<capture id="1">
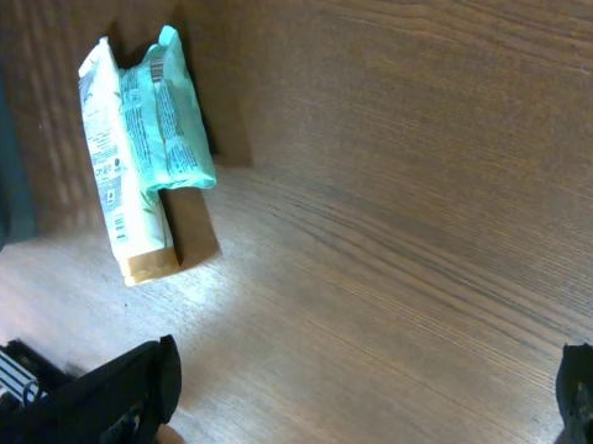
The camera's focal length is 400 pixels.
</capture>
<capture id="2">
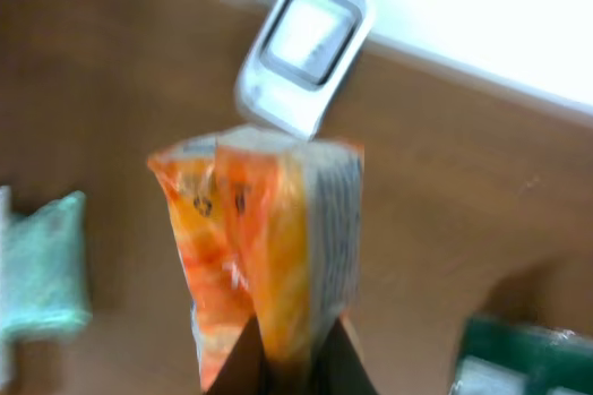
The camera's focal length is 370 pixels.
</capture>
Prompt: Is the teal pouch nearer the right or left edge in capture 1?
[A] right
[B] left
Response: B

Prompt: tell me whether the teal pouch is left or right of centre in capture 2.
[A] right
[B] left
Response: B

